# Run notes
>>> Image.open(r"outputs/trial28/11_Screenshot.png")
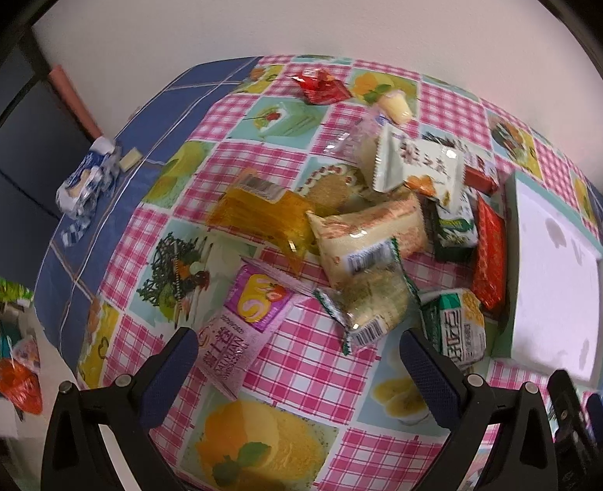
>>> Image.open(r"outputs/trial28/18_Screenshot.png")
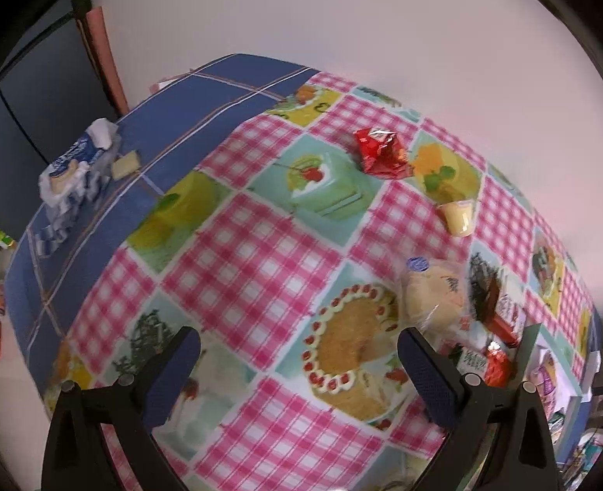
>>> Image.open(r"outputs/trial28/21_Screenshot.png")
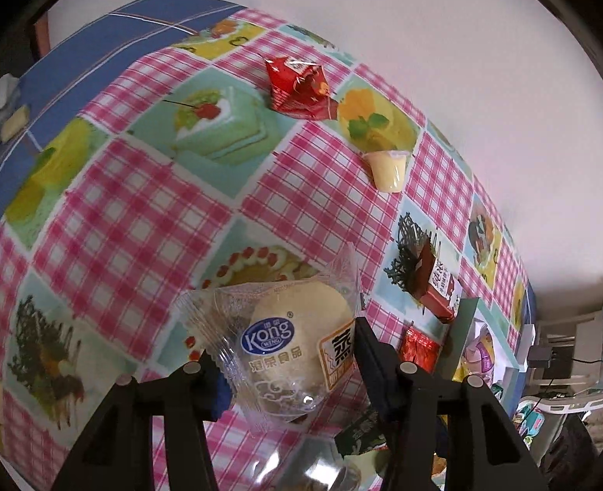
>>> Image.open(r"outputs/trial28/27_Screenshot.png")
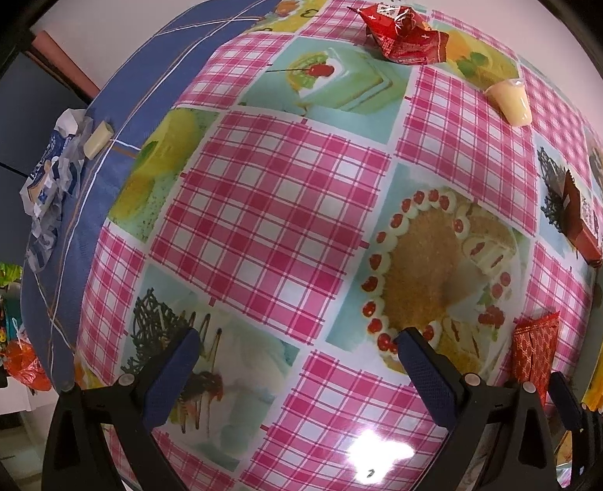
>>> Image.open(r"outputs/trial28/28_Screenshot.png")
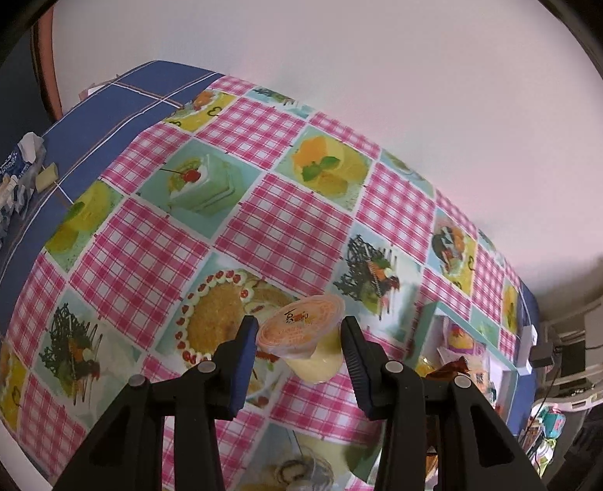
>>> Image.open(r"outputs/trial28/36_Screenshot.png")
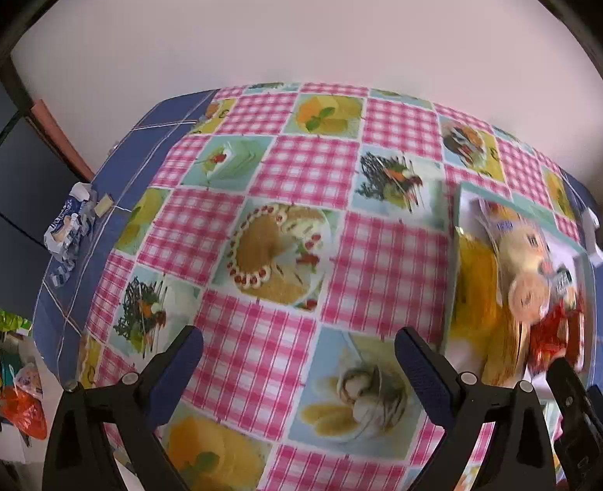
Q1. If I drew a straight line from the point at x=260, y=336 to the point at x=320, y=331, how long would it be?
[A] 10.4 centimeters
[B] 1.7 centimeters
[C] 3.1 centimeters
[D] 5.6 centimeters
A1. [D] 5.6 centimeters

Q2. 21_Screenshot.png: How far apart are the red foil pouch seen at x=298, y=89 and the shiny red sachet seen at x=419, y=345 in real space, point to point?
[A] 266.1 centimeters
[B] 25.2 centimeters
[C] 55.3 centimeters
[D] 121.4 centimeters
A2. [B] 25.2 centimeters

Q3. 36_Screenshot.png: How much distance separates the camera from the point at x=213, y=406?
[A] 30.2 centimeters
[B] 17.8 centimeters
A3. [B] 17.8 centimeters

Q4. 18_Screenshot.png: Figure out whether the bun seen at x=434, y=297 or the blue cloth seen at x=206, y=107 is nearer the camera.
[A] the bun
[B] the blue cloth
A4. [A] the bun

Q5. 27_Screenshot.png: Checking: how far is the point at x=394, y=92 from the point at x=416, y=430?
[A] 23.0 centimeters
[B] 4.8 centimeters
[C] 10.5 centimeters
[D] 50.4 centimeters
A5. [A] 23.0 centimeters

